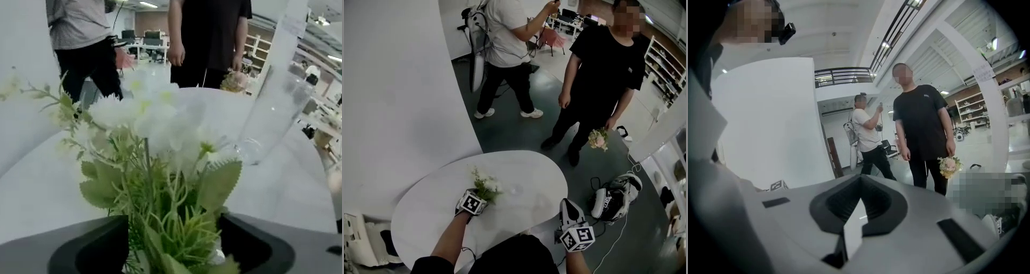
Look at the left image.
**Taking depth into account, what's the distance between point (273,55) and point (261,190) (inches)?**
74.9 in.

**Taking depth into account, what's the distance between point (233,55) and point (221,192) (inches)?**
36.7 in.

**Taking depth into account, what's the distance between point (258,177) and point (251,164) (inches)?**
1.1 in.

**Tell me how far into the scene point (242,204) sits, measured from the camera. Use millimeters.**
161 mm.

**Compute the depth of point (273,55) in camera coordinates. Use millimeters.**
1250 mm.

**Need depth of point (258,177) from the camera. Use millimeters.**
193 mm.

